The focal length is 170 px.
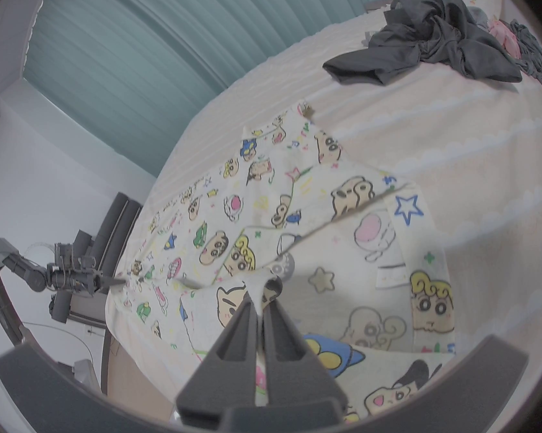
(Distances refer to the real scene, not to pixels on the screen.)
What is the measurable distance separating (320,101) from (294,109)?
0.078 metres

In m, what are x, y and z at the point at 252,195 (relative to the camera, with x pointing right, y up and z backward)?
(-0.025, 0.028, -0.222)

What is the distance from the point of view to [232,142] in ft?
1.262

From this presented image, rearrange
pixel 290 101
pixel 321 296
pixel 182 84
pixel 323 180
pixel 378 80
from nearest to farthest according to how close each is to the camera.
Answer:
pixel 321 296, pixel 323 180, pixel 378 80, pixel 290 101, pixel 182 84

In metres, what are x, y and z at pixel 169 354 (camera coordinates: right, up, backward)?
(-0.141, -0.203, -0.172)

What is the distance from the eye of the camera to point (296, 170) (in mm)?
194

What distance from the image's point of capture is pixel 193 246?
26.8 cm

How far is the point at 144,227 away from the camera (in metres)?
0.511

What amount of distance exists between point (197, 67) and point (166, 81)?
0.334 metres

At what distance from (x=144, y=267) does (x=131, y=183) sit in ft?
6.972

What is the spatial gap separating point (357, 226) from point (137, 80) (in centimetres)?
195.1

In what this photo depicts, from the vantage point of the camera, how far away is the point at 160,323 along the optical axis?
0.189 metres

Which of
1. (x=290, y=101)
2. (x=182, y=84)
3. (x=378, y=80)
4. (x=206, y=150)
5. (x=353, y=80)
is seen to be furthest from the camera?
(x=182, y=84)

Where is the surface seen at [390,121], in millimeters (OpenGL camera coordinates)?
(147, 111, -161)

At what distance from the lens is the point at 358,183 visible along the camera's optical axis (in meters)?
0.134

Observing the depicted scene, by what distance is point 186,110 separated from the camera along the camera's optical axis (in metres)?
1.289

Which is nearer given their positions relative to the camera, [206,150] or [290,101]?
[290,101]

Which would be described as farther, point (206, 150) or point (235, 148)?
point (206, 150)

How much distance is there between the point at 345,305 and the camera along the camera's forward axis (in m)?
0.113

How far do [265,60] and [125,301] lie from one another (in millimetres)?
1594

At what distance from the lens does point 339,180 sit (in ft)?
0.499

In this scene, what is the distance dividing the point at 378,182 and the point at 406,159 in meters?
0.057

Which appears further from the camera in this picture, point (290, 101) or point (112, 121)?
point (112, 121)
